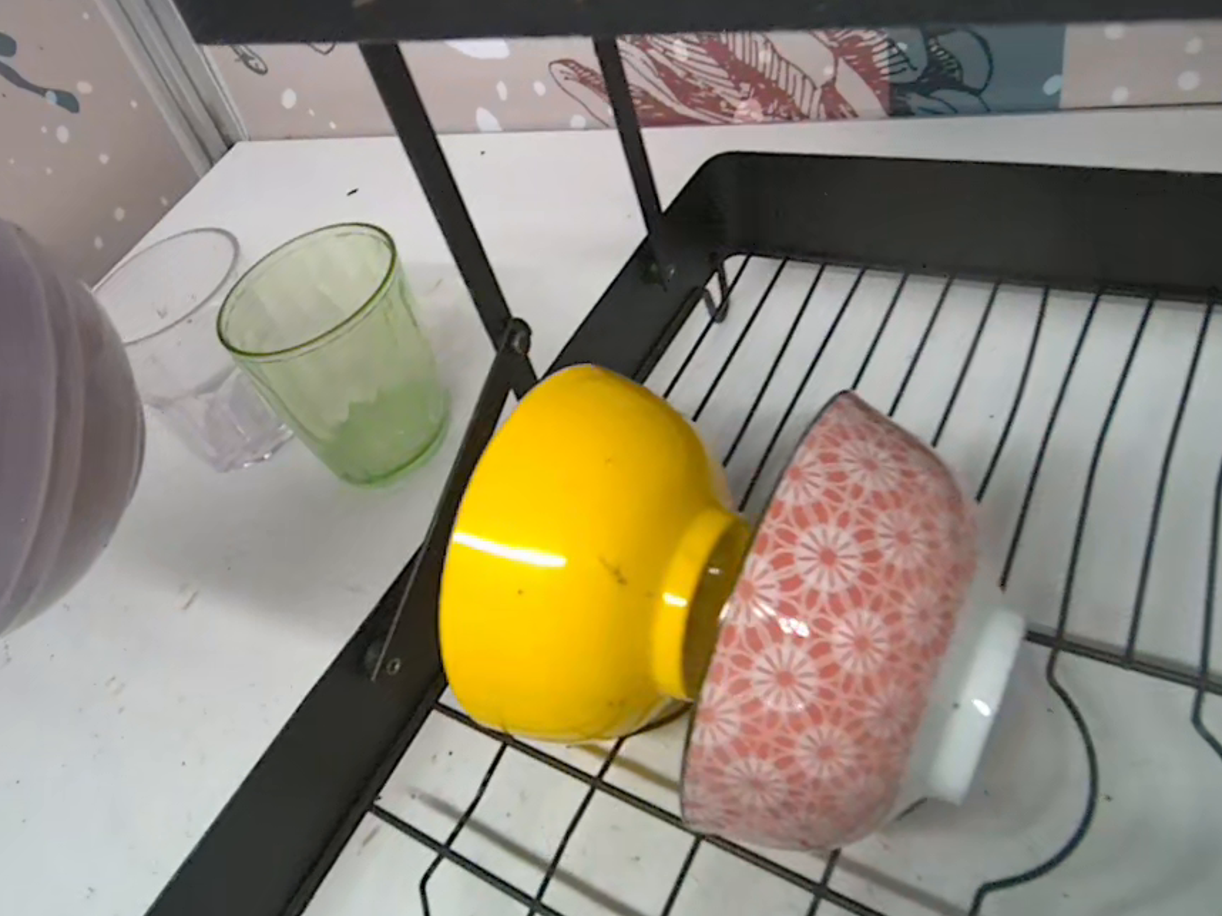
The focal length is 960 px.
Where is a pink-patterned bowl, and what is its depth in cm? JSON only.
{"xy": [853, 583], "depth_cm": 21.0}
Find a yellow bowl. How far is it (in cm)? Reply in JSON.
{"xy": [597, 536], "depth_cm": 25.3}
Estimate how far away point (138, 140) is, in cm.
78.2
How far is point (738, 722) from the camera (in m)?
0.21
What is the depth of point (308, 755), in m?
0.29
